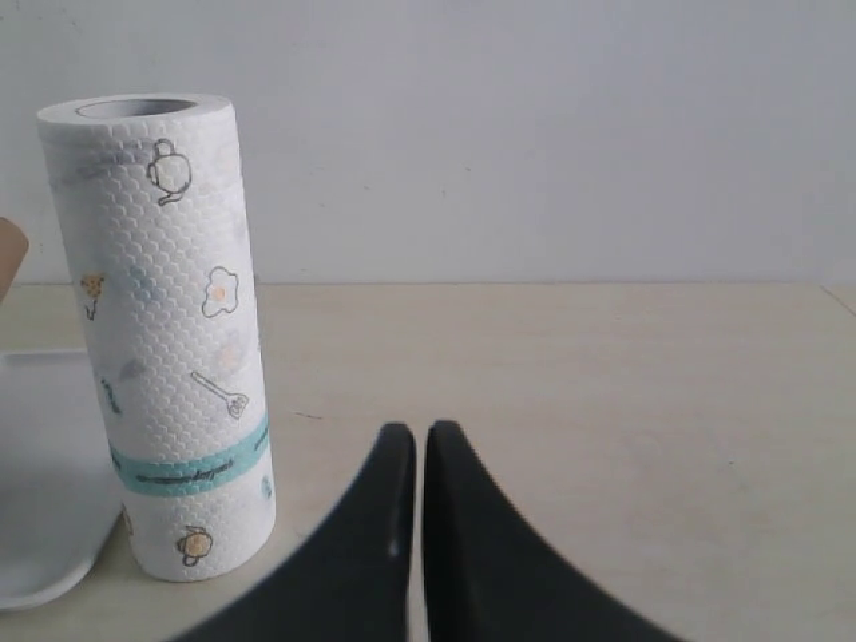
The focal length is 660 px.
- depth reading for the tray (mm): 417
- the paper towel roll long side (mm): 256
